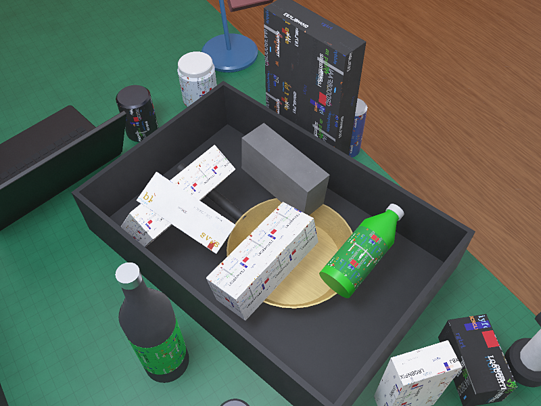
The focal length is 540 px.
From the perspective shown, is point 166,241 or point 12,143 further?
point 12,143

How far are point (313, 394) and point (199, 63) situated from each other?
76.6 cm

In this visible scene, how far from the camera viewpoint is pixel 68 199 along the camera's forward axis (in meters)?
1.136

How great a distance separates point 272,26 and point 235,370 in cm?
62.0

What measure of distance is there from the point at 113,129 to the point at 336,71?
1.445 ft

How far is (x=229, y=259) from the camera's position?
3.000 ft

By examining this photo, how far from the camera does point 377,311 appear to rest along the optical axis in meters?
0.973

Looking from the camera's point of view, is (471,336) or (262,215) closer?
(471,336)

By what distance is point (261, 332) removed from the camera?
951 mm

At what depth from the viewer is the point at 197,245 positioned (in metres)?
1.060

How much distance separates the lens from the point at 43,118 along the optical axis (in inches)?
50.39

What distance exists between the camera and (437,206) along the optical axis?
2.135 meters

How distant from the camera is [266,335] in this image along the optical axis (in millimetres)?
948

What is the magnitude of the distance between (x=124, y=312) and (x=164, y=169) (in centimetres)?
47.2

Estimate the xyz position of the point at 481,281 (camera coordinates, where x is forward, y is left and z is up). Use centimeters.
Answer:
(101.0, -39.2, -14.5)

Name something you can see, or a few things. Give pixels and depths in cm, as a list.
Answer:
- box [418, 376]: 73.3 cm
- jar [195, 76]: 120.5 cm
- laptop [56, 165]: 100.7 cm

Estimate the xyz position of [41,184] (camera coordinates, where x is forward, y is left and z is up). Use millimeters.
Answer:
(1035, 435, 35)

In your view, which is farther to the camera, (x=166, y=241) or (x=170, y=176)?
(x=170, y=176)
